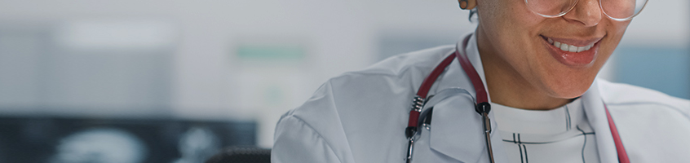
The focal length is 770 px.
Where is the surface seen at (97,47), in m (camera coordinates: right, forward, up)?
(-0.90, 2.67, 0.12)

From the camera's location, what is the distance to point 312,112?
89 centimetres

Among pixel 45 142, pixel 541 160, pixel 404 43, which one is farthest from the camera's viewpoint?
pixel 404 43

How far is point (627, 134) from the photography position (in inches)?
41.8

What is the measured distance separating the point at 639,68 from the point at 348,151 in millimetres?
2610

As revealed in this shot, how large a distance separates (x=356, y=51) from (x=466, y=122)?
2.00 meters

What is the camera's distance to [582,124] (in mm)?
1023

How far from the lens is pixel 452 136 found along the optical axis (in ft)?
3.01

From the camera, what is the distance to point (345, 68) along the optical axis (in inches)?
115

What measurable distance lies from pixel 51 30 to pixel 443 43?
148 centimetres

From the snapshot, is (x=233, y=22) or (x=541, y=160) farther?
(x=233, y=22)

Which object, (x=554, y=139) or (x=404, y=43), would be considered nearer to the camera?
(x=554, y=139)

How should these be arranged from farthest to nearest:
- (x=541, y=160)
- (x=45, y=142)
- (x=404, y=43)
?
1. (x=404, y=43)
2. (x=45, y=142)
3. (x=541, y=160)

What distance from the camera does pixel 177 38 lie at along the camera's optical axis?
9.02 feet

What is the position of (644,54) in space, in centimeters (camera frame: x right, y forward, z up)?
(114, 321, 11)

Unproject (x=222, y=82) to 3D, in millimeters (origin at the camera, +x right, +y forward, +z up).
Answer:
(-455, 2792, -5)

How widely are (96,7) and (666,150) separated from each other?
208 cm

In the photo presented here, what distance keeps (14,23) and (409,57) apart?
2.02 meters

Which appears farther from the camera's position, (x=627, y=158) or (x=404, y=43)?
(x=404, y=43)

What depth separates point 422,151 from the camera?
0.91 metres

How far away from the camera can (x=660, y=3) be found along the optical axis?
3.22m

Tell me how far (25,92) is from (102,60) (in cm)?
30

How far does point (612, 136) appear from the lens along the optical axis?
102 centimetres
